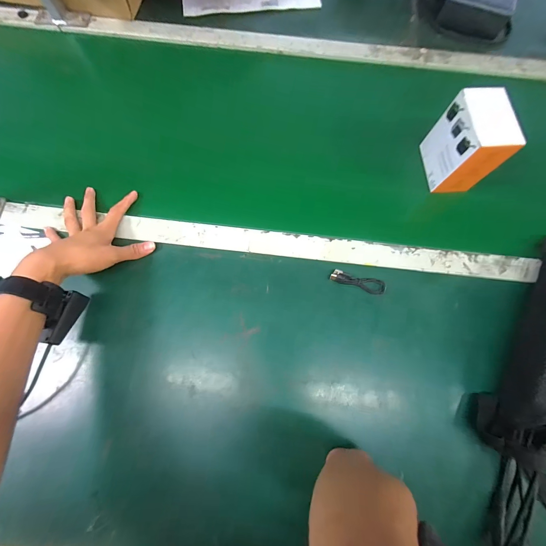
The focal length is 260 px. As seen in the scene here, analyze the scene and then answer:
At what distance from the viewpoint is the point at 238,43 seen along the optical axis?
0.526 metres

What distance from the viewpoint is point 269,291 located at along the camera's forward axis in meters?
0.393

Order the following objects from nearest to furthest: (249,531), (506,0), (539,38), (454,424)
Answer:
(249,531), (454,424), (506,0), (539,38)

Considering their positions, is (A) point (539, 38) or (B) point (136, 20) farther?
(A) point (539, 38)

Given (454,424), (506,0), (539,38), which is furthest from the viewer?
(539,38)

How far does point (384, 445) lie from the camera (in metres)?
0.335

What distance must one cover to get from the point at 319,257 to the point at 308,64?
16.53 inches

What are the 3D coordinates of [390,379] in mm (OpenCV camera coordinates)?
(163, 147, 363)

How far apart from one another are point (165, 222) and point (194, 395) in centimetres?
26.1

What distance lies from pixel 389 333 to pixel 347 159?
383 mm

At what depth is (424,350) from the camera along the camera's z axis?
37.0 centimetres

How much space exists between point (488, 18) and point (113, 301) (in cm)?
87.3

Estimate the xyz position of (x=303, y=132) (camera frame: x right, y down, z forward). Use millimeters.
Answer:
(67, -312, 583)

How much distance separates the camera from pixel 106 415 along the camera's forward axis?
0.343 metres

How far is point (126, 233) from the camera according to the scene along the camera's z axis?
40.8 cm

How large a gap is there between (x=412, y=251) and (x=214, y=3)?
25.30 inches

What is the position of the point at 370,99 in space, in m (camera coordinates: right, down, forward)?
(0.199, -0.353, 0.533)

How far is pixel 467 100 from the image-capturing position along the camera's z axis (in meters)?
0.372

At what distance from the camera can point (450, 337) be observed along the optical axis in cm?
37.3

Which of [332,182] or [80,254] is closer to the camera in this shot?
[80,254]

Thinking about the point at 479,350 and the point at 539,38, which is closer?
the point at 479,350

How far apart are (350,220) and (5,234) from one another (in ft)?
1.963

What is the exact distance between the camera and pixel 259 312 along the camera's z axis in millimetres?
383
